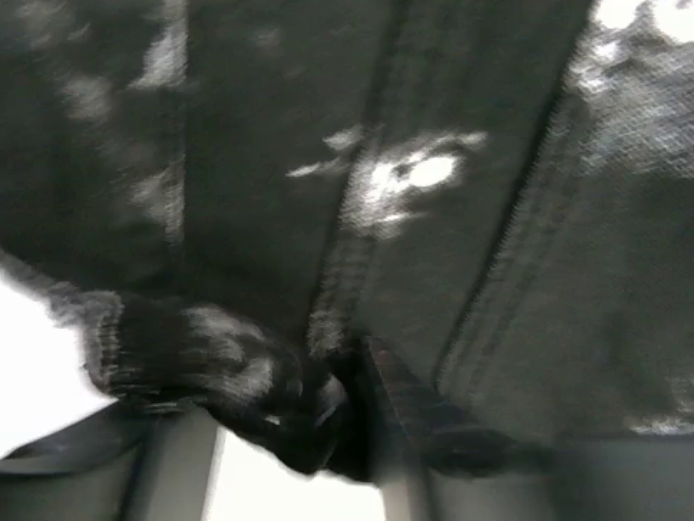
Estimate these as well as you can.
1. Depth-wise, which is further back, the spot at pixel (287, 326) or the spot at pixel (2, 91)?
The spot at pixel (287, 326)
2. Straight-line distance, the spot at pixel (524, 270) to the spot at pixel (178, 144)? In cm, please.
9.4 centimetres
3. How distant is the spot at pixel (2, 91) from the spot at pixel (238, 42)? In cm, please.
5.3 centimetres
